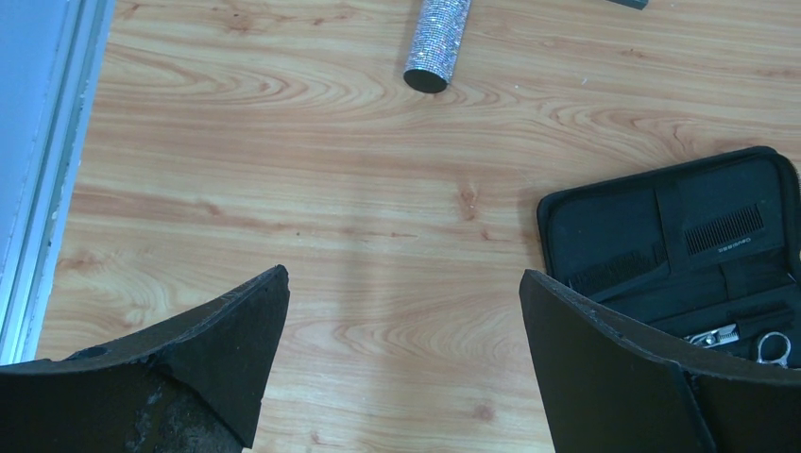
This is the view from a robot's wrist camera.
Compute the distance from the fingertips to the black comb at <741, 222>. (Unit: centimetres)
33.9cm
how far is the case at <672, 240> away from the gripper tips
(Unit: centimetres)
28.5cm
What's the forward offset of the grey cylinder at <437, 70> from the fingertips along the tool axis? (Unit: centimetres)
22.4cm
sideways offset the grey cylinder at <437, 70> vs gripper
(Unit: centimetres)
Right: 2.4cm
